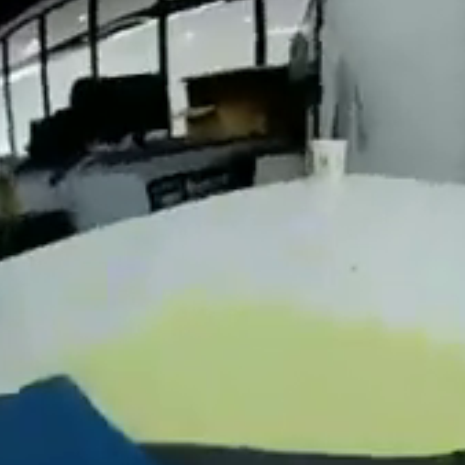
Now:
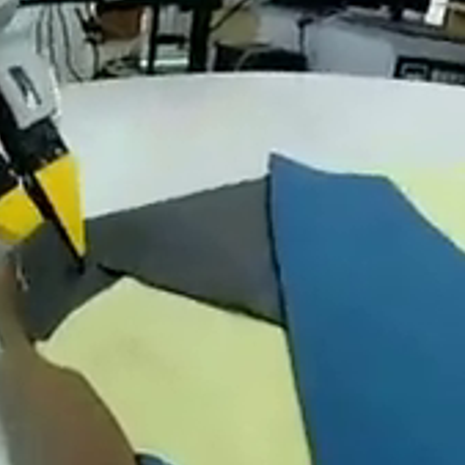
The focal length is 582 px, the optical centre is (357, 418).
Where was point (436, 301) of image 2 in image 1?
out of view
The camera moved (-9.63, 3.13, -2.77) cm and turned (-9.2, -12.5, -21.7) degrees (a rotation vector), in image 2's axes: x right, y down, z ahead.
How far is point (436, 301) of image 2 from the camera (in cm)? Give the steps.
Same point in image 1: out of view, so can't triangulate
Depth ≈ 26.7 cm
